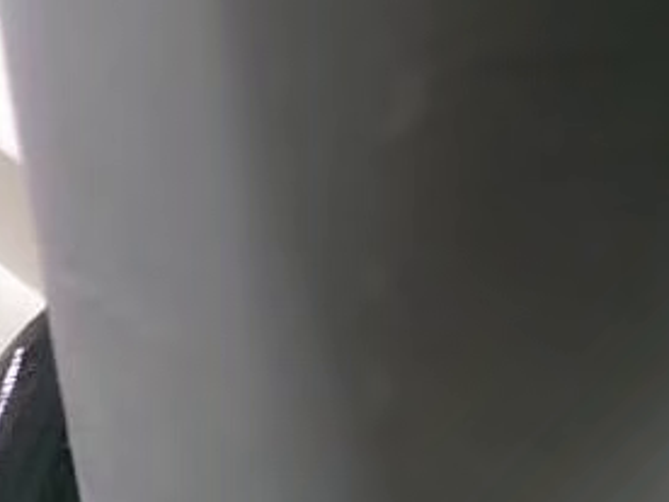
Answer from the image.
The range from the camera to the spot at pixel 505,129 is 5.0 centimetres.
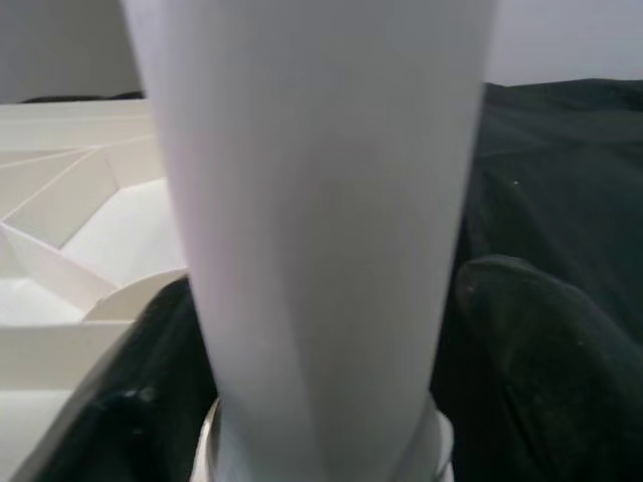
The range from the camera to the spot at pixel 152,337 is 6.1 centimetres.
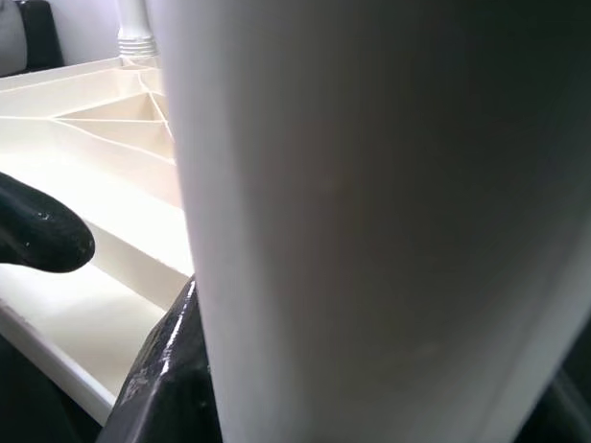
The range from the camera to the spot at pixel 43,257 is 11.8 centimetres.
